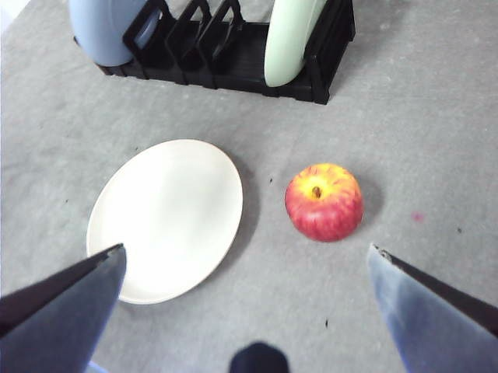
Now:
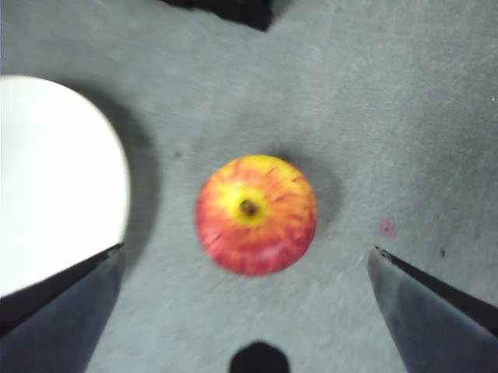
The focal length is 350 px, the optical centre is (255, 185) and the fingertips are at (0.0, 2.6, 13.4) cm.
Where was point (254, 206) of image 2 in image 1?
[320, 189]
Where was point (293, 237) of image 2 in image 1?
[345, 203]
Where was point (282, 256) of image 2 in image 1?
[339, 215]
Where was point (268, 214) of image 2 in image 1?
[329, 192]
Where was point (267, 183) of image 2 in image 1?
[328, 175]
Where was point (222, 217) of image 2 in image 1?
[302, 196]
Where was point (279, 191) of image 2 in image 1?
[335, 178]
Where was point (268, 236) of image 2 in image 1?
[329, 203]
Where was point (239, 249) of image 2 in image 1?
[312, 212]
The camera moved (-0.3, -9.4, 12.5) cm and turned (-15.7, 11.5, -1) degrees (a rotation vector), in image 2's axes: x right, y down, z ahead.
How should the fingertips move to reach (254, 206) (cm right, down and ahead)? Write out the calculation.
In image 1: (320, 189)
Lens distortion: small
Corrected for the turn = (320, 189) rotated by (15.7, -11.5, 1) degrees = (250, 92)
Parallax in y = 92 − 206 = -114 px
Pixels from centre = 92 − 185 = -93 px
Depth = (focal length × move down − pixels from centre × move ahead) ÷ parallax = (350 × (-9.4) − (-93) × 12.5) ÷ (-114) = (-3290 − (-1162.5)) ÷ (-114) = -2127.5 ÷ (-114) = 18.7 cm
Right of the camera = (x − centre x) × depth ÷ focal length = (254 − 255) × 18.7 ÷ 350 = -0.1 cm
Down from the camera = (y − centre y) × depth ÷ focal length = (206 − 185) × 18.7 ÷ 350 = 1.1 cm
From the fingertips = (right, down, depth) − fingertips = (-0.1, 1.1, 18.7) − (0.0, 2.6, 13.4) = (-0.1, -1.5, 5.3) cm
Between the fingers? no
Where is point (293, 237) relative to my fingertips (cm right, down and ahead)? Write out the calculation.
In image 1: (345, 203)
Lens distortion: small
Corrected for the turn = (345, 203) rotated by (15.7, -11.5, 1) degrees = (274, 107)
Parallax in y = 107 − 237 = -130 px
Pixels from centre = 107 − 185 = -78 px
Depth = (focal length × move down − pixels from centre × move ahead) ÷ parallax = (350 × (-9.4) − (-78) × 12.5) ÷ (-130) = (-3290 − (-975)) ÷ (-130) = -2315 ÷ (-130) = 17.8 cm
Right of the camera = (x − centre x) × depth ÷ focal length = (293 − 255) × 17.8 ÷ 350 = 1.9 cm
Down from the camera = (y − centre y) × depth ÷ focal length = (237 − 185) × 17.8 ÷ 350 = 2.6 cm
From the fingertips = (right, down, depth) − fingertips = (1.9, 2.6, 17.8) − (0.0, 2.6, 13.4) = (1.9, 0.0, 4.4) cm
Between the fingers? no
